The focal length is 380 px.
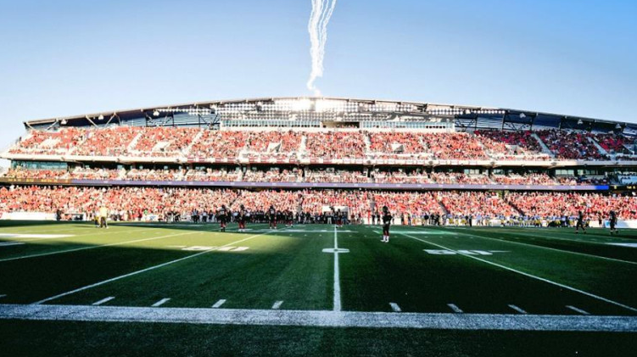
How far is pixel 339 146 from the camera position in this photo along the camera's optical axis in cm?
6194

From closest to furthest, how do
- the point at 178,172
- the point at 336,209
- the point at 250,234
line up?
1. the point at 250,234
2. the point at 336,209
3. the point at 178,172

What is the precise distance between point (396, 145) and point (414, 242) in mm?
44579

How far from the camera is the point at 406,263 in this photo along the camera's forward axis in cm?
1149

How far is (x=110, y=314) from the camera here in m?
5.67

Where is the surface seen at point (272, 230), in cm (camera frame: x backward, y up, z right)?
(-2908, -393, -347)

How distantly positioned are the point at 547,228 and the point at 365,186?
78.5ft

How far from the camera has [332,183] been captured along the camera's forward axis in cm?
5663

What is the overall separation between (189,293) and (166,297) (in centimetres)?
41

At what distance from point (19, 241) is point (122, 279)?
11865 millimetres

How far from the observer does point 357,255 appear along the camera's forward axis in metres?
13.3

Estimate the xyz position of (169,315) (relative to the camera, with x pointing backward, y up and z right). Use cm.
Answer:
(-562, -201, -219)

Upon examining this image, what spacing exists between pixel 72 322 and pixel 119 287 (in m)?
2.30

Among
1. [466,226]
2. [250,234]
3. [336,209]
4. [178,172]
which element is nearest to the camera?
[250,234]

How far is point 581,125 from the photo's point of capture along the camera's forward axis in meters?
65.9

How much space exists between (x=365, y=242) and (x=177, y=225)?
21574 millimetres

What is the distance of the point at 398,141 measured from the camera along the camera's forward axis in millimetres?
63515

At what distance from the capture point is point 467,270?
10.0 meters

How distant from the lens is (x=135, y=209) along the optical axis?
48.9 meters

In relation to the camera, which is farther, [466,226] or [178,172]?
[178,172]

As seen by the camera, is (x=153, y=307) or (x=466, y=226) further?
(x=466, y=226)

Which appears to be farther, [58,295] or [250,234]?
[250,234]

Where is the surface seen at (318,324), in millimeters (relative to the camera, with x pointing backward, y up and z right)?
(-5258, -2010, 1)
